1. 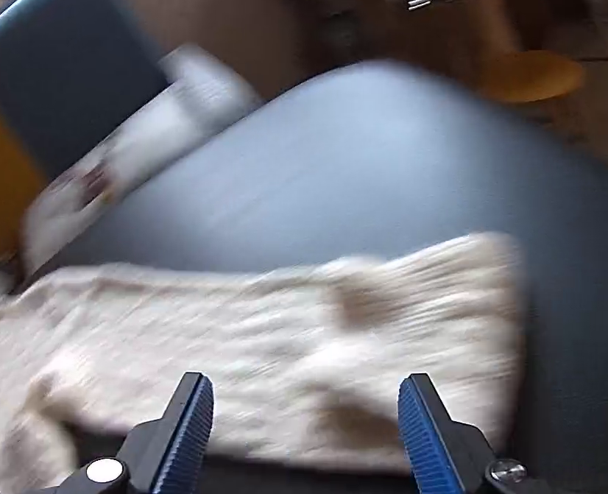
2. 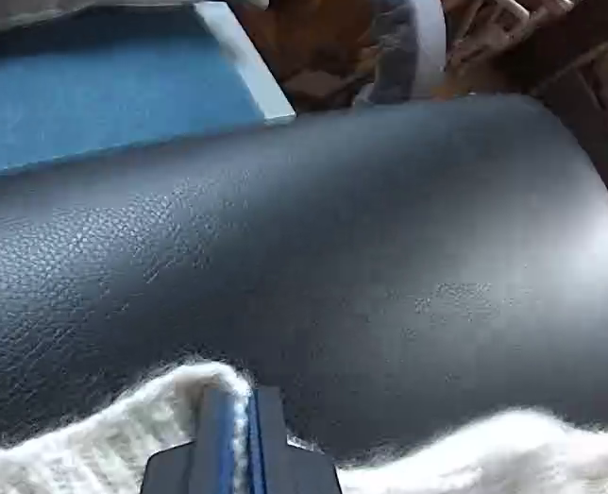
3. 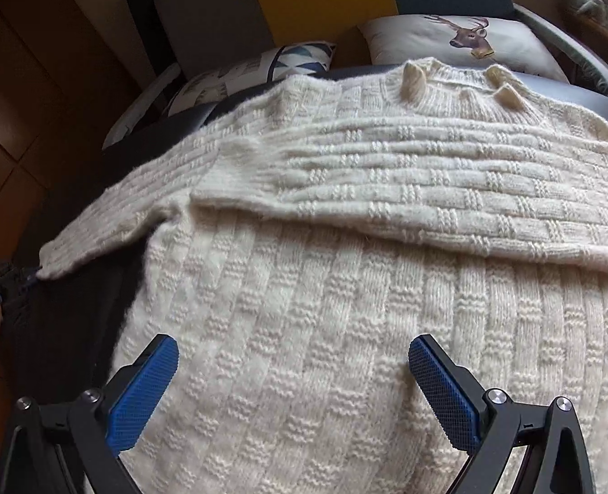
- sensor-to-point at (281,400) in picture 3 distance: 11cm.
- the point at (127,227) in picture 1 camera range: 43cm.
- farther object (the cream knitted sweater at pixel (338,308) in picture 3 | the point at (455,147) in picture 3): The point at (455,147) in picture 3.
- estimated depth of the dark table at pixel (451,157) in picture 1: 29cm.
